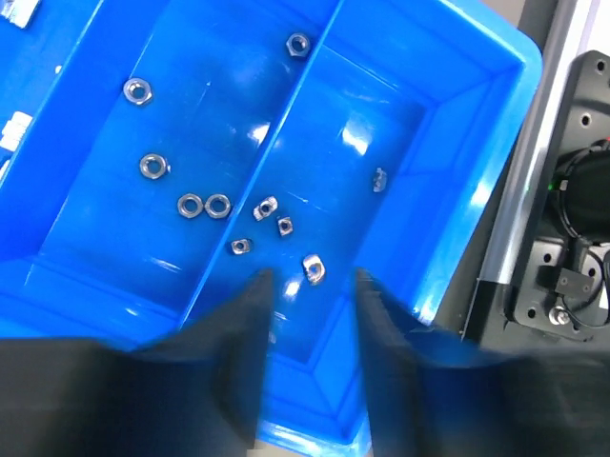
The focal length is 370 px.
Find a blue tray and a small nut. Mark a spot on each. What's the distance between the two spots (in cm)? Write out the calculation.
Blue tray: at (416, 89), depth ≈ 22.1 cm
Small nut: at (297, 45), depth ≈ 21.6 cm
Offset across the image ≈ 7.4 cm
Depth offset = 22.1 − 21.6 = 0.5 cm
Distance = √(offset across the image² + depth offset²) = √(7.4² + 0.5²) = 7.4 cm
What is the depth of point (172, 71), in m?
0.203
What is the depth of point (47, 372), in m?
0.032
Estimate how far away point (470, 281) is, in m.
0.272
